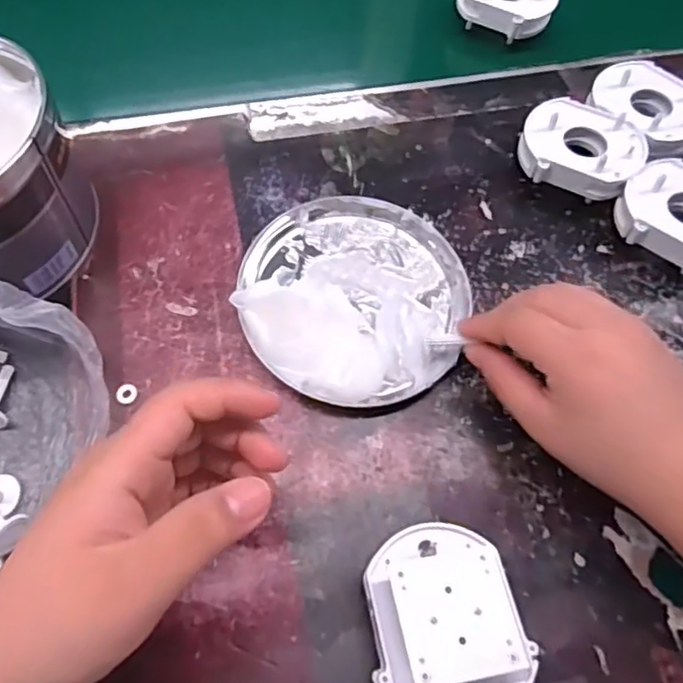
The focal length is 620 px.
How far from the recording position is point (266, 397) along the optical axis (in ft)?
0.79

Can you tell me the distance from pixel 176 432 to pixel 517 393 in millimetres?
163

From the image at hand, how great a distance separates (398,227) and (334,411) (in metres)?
0.12

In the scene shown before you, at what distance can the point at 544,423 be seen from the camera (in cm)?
29.8

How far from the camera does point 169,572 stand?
0.655 feet

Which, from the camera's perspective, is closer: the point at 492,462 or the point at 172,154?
the point at 492,462

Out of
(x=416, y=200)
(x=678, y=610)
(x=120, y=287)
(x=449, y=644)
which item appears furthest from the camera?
(x=416, y=200)

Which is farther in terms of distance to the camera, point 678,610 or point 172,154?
point 172,154

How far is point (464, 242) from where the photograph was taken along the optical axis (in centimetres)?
38.6

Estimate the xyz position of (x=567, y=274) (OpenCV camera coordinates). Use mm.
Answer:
(133, -44, 383)

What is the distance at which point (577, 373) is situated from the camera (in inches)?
11.07

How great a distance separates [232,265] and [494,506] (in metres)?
0.19

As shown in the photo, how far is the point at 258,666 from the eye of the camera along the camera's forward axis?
0.29 metres

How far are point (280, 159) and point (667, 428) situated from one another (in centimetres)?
26.5

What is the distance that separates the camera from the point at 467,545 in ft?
0.92

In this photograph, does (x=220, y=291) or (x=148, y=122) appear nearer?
(x=220, y=291)

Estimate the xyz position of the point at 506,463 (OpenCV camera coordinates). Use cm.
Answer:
(8.1, 5.7, 33.5)

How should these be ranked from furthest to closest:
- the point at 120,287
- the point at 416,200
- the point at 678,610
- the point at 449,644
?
the point at 416,200
the point at 120,287
the point at 678,610
the point at 449,644

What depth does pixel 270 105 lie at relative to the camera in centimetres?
42.0

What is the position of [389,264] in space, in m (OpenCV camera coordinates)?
(0.028, -0.049, 0.375)

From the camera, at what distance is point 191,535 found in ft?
0.66

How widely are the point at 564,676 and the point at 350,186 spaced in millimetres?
273

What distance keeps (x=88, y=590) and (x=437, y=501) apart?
178 millimetres
